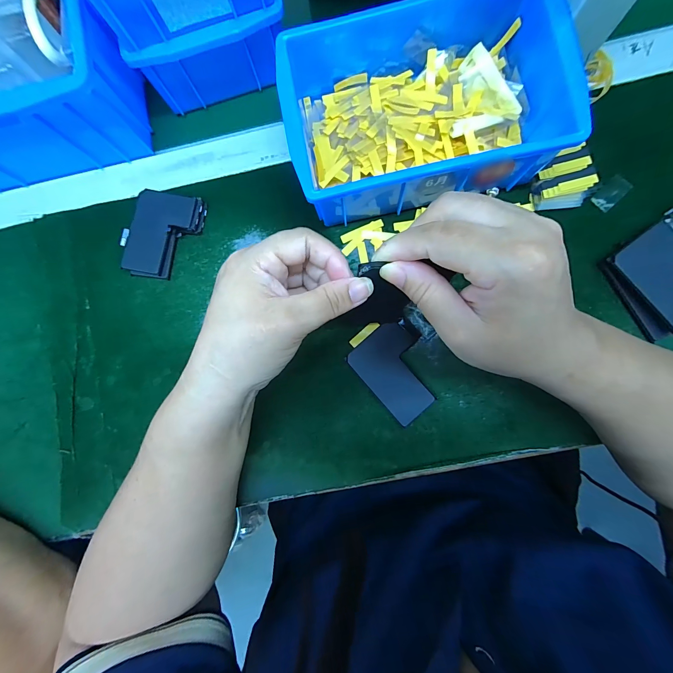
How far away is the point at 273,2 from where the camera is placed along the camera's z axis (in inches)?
8.92

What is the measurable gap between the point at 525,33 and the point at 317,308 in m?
0.274

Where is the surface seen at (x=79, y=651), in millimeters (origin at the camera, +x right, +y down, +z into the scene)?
(-163, 200, 188)

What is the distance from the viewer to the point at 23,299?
0.282m

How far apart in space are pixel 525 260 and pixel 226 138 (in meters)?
0.299

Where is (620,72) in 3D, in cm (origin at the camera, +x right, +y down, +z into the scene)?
(25.2, -23.4, 26.3)

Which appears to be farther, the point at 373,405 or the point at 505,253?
the point at 373,405

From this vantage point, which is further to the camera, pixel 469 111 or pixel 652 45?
pixel 652 45

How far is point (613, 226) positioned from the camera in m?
0.250

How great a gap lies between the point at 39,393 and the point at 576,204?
19.75 inches

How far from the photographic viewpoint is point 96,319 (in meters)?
0.275

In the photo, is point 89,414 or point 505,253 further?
point 89,414

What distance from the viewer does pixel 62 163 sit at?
0.922ft

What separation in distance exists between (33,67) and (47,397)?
29.3 centimetres

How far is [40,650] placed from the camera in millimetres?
211

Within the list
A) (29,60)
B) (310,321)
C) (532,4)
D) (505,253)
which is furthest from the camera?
(29,60)

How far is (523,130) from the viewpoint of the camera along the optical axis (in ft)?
0.813

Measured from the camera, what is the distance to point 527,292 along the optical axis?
12.3 centimetres

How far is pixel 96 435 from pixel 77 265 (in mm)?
161

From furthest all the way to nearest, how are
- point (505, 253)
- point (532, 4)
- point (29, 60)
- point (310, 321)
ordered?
point (29, 60), point (532, 4), point (310, 321), point (505, 253)

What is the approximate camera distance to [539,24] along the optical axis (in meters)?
0.212

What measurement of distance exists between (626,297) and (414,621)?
0.935 ft

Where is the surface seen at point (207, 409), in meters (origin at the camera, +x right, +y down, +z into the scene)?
(-0.069, 0.039, 0.159)
